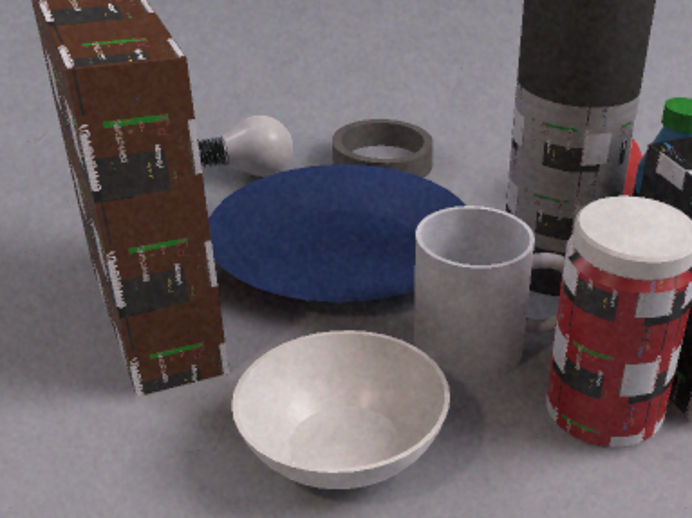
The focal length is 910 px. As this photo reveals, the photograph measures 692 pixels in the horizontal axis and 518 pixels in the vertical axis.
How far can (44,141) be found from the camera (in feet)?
2.986

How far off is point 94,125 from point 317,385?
0.198 metres

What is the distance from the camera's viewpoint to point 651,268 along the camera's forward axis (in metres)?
0.468

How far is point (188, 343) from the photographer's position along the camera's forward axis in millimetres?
595

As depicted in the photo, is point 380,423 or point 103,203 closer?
point 103,203

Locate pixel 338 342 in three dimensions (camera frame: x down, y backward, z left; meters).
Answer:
(0.053, -0.583, 0.004)

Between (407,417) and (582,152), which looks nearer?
(407,417)

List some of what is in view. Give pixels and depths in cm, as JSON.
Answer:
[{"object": "bowl", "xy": [340, 408], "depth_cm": 57.9}, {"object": "box", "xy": [134, 172], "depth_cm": 52.6}, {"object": "mug", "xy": [476, 298], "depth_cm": 56.4}]

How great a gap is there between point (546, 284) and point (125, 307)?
0.986 feet

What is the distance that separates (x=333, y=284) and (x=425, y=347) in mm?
116

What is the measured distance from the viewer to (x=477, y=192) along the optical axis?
823 mm

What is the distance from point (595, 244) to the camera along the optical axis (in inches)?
18.91

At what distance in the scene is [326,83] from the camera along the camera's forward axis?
3.385 ft

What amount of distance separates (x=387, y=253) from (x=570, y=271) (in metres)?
0.246

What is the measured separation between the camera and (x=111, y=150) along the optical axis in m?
0.515

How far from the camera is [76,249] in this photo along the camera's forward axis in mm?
751

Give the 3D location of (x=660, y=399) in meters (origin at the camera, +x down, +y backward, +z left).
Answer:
(0.085, -0.525, -0.189)
